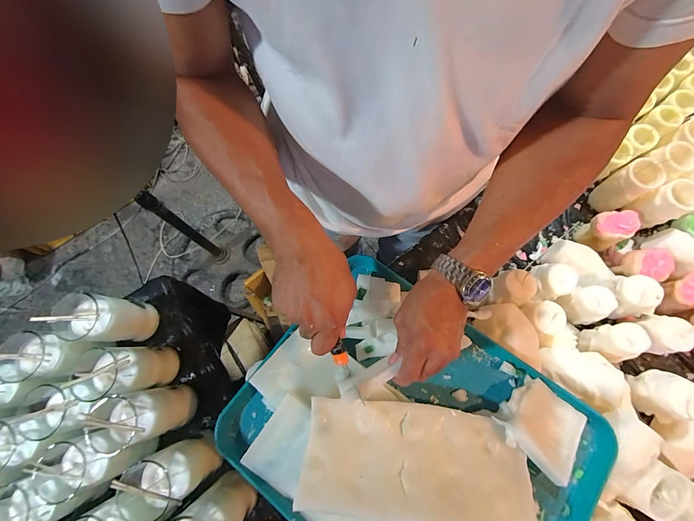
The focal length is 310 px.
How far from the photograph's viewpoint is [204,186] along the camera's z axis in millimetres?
1578

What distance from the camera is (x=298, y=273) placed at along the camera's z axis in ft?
1.064

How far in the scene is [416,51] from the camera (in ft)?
0.683

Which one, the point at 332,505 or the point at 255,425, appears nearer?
the point at 332,505

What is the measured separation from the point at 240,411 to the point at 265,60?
17.79 inches

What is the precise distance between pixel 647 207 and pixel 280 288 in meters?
0.694

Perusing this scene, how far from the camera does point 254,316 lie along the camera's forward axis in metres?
1.404

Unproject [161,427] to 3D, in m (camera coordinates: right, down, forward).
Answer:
(-0.264, 0.238, 0.437)

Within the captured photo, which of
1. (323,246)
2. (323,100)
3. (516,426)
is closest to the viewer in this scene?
(323,100)

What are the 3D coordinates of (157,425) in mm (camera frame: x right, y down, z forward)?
(-264, 230, 429)

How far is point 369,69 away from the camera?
9.15 inches

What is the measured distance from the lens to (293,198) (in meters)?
0.327

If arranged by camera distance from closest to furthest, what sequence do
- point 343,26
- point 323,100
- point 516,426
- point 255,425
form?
point 343,26, point 323,100, point 516,426, point 255,425

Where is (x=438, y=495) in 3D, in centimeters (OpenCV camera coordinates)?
(10.7, 27.5, 36.1)

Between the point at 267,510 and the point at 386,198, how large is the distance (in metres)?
0.508

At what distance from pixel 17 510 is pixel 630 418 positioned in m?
0.847

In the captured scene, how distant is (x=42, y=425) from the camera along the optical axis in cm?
44.1

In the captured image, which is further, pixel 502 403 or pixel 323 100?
pixel 502 403

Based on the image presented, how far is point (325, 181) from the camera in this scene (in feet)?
1.387

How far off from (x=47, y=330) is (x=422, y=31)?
0.602m

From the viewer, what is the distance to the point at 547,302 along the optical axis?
0.507m

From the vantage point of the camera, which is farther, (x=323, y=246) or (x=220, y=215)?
(x=220, y=215)

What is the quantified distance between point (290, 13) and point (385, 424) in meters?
0.433
